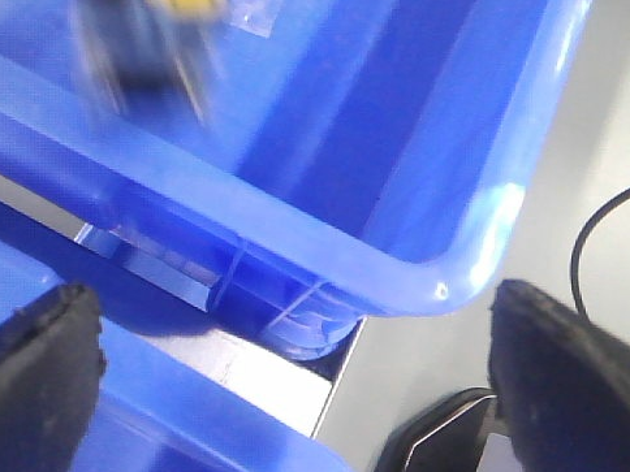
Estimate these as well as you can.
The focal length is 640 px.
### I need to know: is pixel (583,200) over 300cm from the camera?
no

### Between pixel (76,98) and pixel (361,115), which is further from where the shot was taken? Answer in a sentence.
Pixel (361,115) is the more distant one.

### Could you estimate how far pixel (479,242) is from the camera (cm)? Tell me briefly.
Close to 19.5cm.

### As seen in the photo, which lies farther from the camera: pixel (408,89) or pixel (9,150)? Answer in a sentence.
It's pixel (408,89).

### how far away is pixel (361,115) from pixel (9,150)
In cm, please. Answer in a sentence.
They're about 24.2cm apart.

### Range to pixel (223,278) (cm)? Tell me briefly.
Depth: 26.7cm.

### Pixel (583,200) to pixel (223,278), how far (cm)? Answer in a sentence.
They're about 107.3cm apart.

